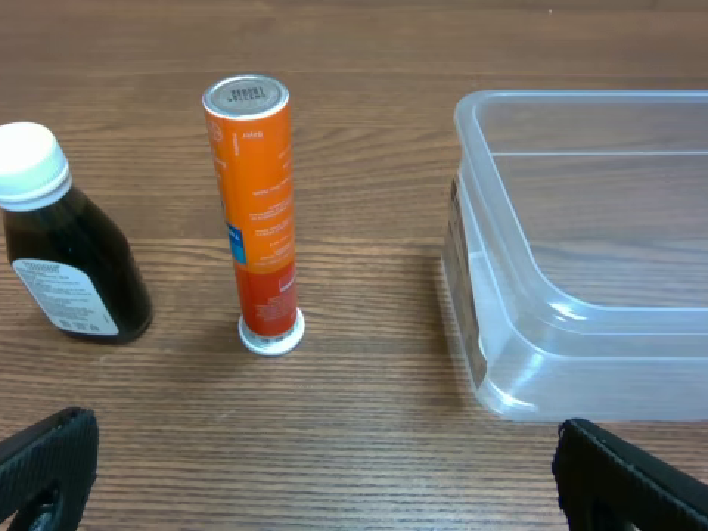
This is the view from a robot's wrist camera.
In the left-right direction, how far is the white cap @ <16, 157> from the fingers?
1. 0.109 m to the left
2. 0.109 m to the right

1

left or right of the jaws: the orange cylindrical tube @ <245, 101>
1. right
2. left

2

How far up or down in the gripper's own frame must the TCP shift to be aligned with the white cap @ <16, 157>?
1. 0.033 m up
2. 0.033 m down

1

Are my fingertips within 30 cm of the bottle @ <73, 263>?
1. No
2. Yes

2

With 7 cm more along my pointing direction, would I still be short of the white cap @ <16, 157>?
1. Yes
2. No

1

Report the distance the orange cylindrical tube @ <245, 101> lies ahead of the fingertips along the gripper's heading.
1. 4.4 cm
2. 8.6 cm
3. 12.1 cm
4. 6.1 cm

2

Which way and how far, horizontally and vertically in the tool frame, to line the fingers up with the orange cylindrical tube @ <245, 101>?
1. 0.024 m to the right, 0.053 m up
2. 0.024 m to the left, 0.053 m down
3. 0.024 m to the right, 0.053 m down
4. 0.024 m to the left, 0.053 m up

4

